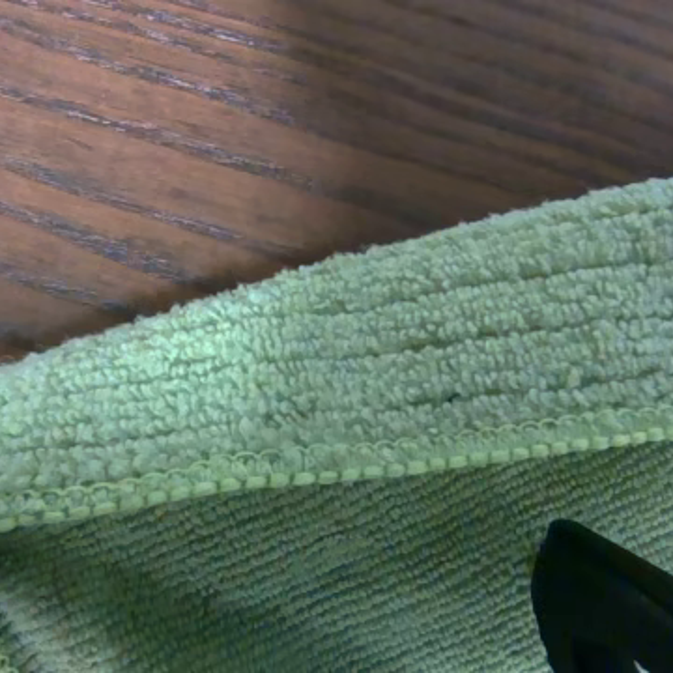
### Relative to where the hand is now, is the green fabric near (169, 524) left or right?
Left

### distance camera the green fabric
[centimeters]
10.0 centimeters

